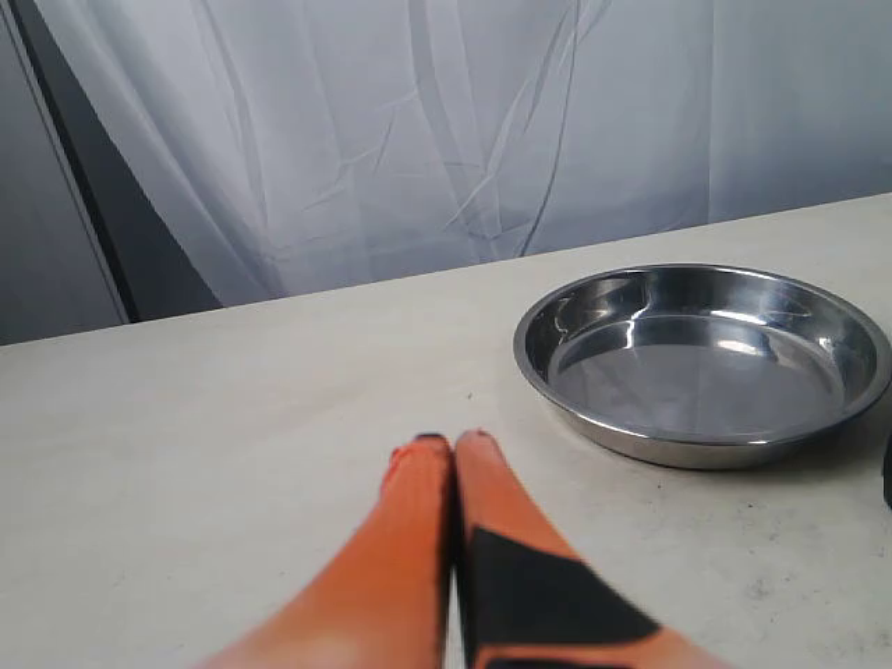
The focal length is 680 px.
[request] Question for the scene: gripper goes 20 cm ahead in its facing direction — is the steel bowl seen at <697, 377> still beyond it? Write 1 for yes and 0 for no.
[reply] 1
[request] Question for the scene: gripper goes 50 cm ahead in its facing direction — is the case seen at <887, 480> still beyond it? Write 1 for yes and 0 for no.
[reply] 0
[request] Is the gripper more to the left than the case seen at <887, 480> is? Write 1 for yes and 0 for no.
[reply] 1
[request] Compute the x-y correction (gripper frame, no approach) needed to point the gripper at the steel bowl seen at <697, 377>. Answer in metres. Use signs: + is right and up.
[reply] (0.183, -0.154)
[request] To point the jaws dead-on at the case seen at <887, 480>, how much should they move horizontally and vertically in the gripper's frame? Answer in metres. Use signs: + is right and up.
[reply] (0.239, -0.150)
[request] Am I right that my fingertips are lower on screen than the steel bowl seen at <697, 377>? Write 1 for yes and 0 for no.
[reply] 1
